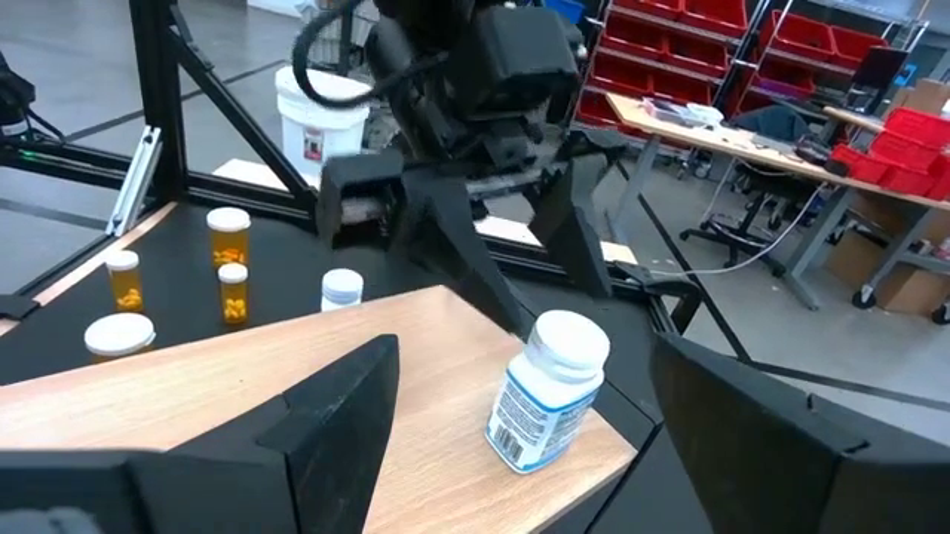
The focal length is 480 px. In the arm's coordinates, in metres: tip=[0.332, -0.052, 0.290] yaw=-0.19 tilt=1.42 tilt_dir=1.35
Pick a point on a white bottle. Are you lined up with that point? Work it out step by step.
White bottle: pixel (555, 371)
Where the gripper would land if it went straight down: below the picture
Error right in the picture ≈ 0.046 m
Error up in the picture ≈ 0.093 m
Picture right, in the arm's axes = (cos(yaw), sin(yaw)) = (cos(-0.19), sin(-0.19)) = (0.982, -0.189)
Picture up, in the arm's axes = (-sin(yaw), cos(yaw)) = (0.189, 0.982)
Move = error right · picture right + error up · picture up = 0.046 · (0.982, -0.189) + 0.093 · (0.189, 0.982) = (0.063, 0.083) m
Target = tip + move = (0.332, -0.052) + (0.063, 0.083) = (0.395, 0.031) m
Distance to move = √(0.063² + 0.083²) = 0.104 m
Lined up (within 0.02 m)? 0.104 ≥ 0.02, so no
